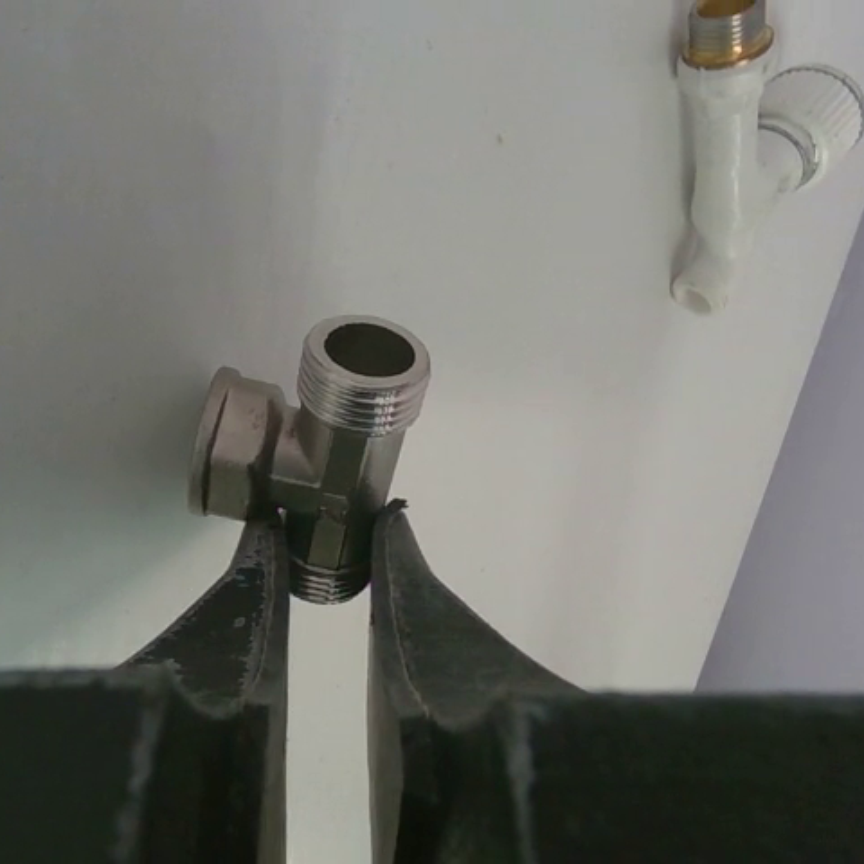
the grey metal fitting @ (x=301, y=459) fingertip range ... 2.2 centimeters
